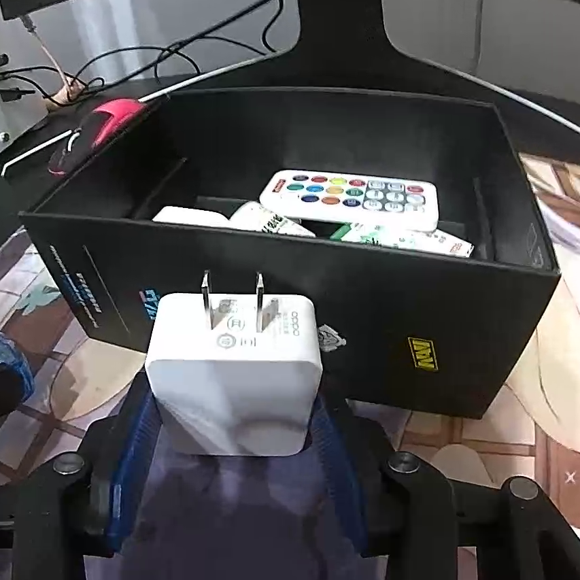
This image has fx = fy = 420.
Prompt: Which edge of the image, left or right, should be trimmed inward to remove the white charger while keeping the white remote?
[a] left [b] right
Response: [a] left

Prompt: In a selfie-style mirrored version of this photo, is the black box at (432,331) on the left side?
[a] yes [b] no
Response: [a] yes

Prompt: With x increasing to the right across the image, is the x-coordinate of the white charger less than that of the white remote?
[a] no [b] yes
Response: [b] yes

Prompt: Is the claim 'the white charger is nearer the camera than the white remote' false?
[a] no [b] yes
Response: [a] no

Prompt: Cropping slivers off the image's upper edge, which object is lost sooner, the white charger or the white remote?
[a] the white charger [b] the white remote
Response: [b] the white remote

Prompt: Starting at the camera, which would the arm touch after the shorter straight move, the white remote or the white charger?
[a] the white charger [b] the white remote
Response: [a] the white charger

